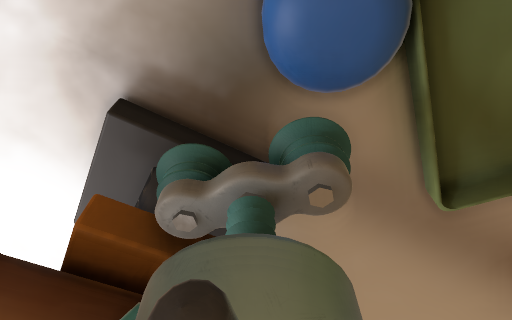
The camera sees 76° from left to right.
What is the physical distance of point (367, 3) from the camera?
127 mm

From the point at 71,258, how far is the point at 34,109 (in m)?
0.10

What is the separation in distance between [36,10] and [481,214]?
11.77 inches

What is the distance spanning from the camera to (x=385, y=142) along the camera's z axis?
199 mm

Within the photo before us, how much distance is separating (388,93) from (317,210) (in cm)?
10.2

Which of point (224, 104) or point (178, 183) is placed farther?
point (224, 104)

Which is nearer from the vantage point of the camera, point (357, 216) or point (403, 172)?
point (403, 172)

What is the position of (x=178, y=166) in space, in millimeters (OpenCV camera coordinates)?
(-29, 2, 124)

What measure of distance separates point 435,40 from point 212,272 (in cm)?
16.4

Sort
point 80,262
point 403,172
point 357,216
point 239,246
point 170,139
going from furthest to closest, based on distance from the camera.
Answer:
point 357,216
point 403,172
point 170,139
point 80,262
point 239,246

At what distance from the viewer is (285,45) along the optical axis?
0.453 ft

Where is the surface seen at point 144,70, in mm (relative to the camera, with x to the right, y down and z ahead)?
(-60, -48, 175)

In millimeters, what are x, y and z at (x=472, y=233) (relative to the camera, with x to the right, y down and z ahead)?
(161, 55, 243)

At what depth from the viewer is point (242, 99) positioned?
184 mm

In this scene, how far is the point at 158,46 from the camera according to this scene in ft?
0.55

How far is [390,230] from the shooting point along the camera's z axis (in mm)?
241

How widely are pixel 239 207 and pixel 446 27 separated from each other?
0.14 m

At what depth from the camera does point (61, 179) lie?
0.21 meters

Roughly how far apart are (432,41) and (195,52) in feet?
0.40

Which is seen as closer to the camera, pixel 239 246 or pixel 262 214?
pixel 239 246

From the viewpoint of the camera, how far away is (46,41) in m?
0.17

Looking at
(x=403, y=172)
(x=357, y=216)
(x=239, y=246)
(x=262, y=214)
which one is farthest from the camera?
(x=357, y=216)

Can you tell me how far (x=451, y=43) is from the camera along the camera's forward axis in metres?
0.16
